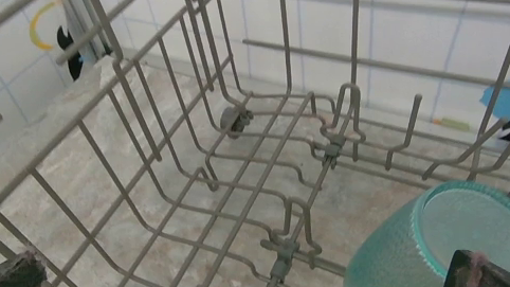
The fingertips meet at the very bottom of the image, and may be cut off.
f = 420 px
Q1. I need the distance between the fingertips and the teal cup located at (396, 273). Use centimetres.
A1. 12.8 centimetres

Q2. In this wrist-cam shot, is the dish rack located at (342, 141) right of the fingers? (Y/N)
A2. Y

Q3. how far do the fingers have to go forward to get to the dish rack
Use centimetres.
A3. 24.8 centimetres

